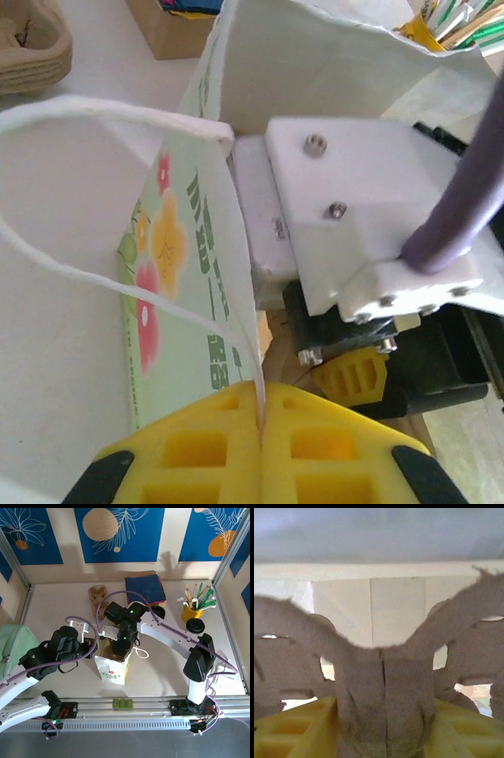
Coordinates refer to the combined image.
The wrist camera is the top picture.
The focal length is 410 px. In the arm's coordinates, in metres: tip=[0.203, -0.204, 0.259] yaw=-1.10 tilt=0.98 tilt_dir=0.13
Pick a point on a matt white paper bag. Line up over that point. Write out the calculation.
Matt white paper bag: pixel (187, 241)
Where the gripper would land: (109, 435)
Error right in the picture ≈ -0.009 m, ignoring height (the point only appears right of the landing spot because of the viewpoint)
Error up in the picture ≈ 0.059 m
Picture right, in the arm's axes = (cos(yaw), sin(yaw)) = (cos(-1.10), sin(-1.10)) = (0.454, -0.891)
Picture up, in the arm's axes = (-sin(yaw), cos(yaw)) = (0.891, 0.454)
Move = error right × picture right + error up × picture up = -0.009 × (0.454, -0.891) + 0.059 × (0.891, 0.454) = (0.048, 0.035) m
Goal = tip + move = (0.203, -0.204) + (0.048, 0.035) = (0.251, -0.169) m
Distance to move = √(0.048² + 0.035²) = 0.059 m
Lined up to begin with (within 0.02 m)? 0.059 ≥ 0.02, so no
